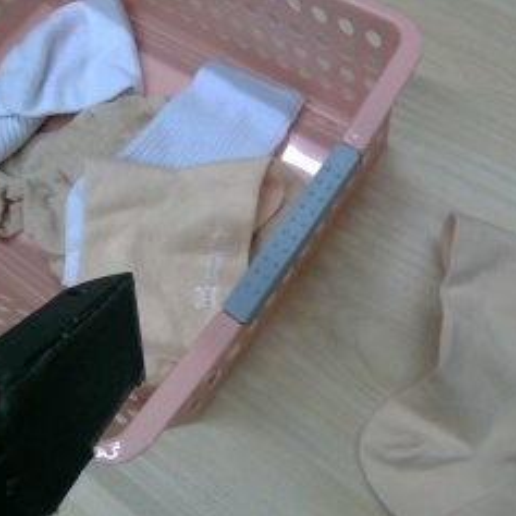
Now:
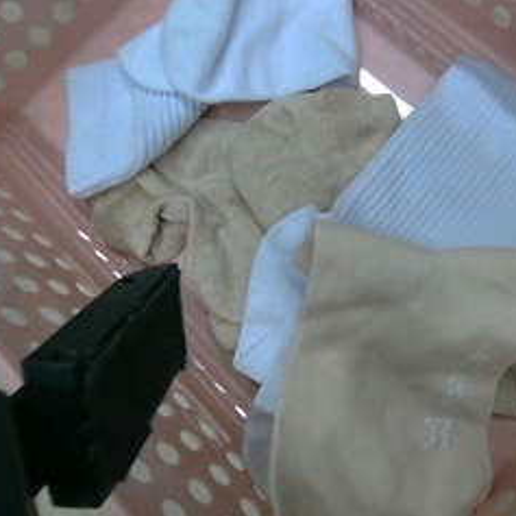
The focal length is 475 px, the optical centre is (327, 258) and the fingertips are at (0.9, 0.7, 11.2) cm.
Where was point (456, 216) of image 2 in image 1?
[207, 156]
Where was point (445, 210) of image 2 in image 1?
[199, 154]
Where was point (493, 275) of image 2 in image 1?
[215, 176]
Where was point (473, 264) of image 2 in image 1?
[202, 172]
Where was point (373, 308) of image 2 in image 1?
[136, 208]
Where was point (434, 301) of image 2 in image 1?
[179, 199]
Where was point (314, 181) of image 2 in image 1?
[107, 151]
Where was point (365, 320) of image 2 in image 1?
[132, 217]
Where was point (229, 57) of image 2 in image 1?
[47, 86]
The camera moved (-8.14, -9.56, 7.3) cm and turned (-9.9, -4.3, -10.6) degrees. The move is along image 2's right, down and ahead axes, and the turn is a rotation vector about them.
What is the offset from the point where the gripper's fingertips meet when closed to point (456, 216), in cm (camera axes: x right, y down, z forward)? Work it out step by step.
In image 1: (207, 156)
Lens distortion: small
With the camera's turn undone = (207, 156) rotated by (9.9, 4.3, 10.6) degrees = (268, 50)
Disparity in x = 268 - 456 = -188 px
Pixels from centre = 268 - 327 = -59 px
Depth = (focal length * move right - pixels from centre * move ahead) / disparity = (475 * (-8.14) - (-59) * 7.3) / (-188) = (-3866.5 - (-430.7)) / (-188) = -3435.8 / (-188) = 18.3 cm
Right of the camera = (x - centre x) * depth / focal length = (456 - 327) * 18.3 / 475 = 5.0 cm
Down from the camera = (y - centre y) * depth / focal length = (216 - 258) * 18.3 / 475 = -1.6 cm
From the fingertips = (right, down, depth) - fingertips = (5.0, -1.6, 18.3) - (0.9, 0.7, 11.2) = (4.1, -2.3, 7.1) cm
Between the fingers? no
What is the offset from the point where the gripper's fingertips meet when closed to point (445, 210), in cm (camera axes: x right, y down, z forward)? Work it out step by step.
In image 1: (199, 154)
Lens distortion: small
With the camera's turn undone = (199, 154) rotated by (9.9, 4.3, 10.6) degrees = (260, 47)
Disparity in x = 260 - 445 = -185 px
Pixels from centre = 260 - 327 = -67 px
Depth = (focal length * move right - pixels from centre * move ahead) / disparity = (475 * (-8.14) - (-67) * 7.3) / (-185) = (-3866.5 - (-489.1)) / (-185) = -3377.4 / (-185) = 18.3 cm
Right of the camera = (x - centre x) * depth / focal length = (445 - 327) * 18.3 / 475 = 4.5 cm
Down from the camera = (y - centre y) * depth / focal length = (210 - 258) * 18.3 / 475 = -1.8 cm
From the fingertips = (right, down, depth) - fingertips = (4.5, -1.8, 18.3) - (0.9, 0.7, 11.2) = (3.6, -2.5, 7.1) cm
Between the fingers? no
